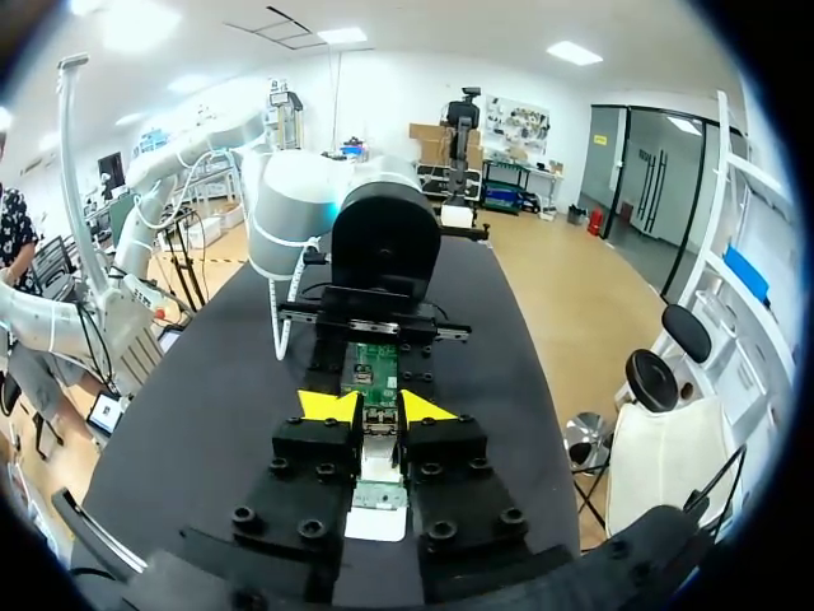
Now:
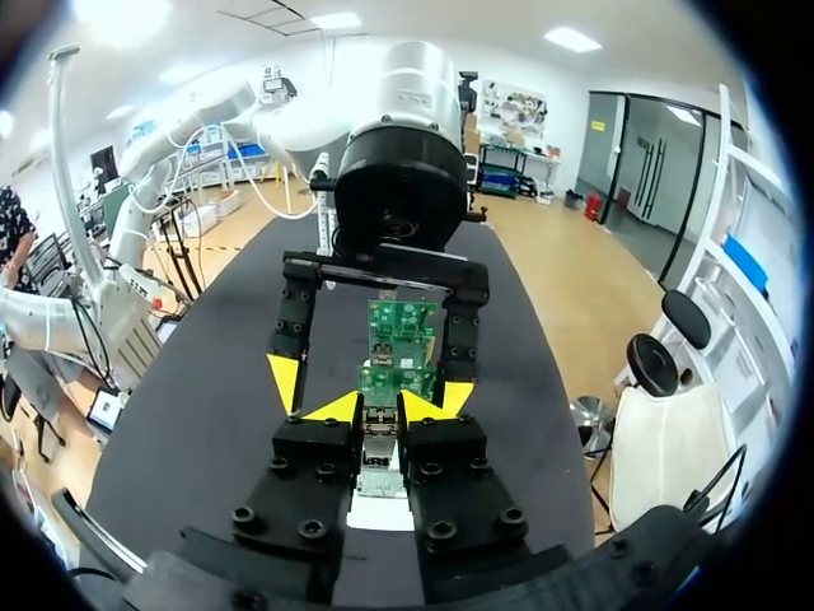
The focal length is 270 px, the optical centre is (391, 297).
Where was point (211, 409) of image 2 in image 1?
[209, 417]
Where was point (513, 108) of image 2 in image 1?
[516, 124]
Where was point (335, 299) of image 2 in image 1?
hidden
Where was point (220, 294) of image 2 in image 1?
[222, 306]
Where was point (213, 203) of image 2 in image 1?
[218, 214]
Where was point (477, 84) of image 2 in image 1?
[480, 100]
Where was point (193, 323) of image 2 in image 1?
[196, 334]
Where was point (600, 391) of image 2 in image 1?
[600, 407]
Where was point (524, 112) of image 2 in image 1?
[527, 128]
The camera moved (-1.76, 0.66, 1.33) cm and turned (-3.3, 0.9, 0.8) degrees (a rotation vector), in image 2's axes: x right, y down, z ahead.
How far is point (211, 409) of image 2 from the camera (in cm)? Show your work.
Same point in image 1: (209, 417)
Lens distortion: too large to triangulate
Depth by eye ≈ 28.5 cm
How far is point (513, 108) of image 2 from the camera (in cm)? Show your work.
Same point in image 1: (516, 124)
Lens distortion: too large to triangulate
Depth by eye ≈ 288.0 cm
